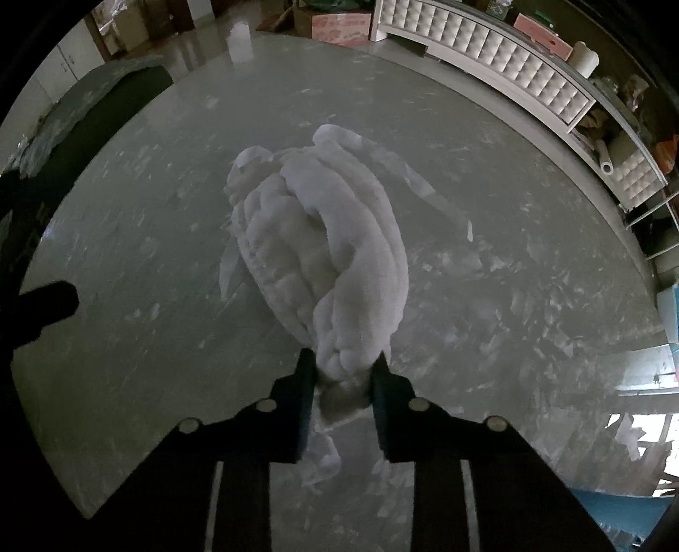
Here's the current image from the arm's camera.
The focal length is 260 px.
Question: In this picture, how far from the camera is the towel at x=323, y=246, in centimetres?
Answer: 10.7 cm.

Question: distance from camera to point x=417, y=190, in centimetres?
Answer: 12.7 cm.

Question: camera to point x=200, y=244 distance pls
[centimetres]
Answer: 11.5 cm.

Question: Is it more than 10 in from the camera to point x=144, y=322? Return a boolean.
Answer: False

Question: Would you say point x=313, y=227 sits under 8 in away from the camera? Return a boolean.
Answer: True

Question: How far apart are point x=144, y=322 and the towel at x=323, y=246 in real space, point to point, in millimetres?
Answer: 98 mm.

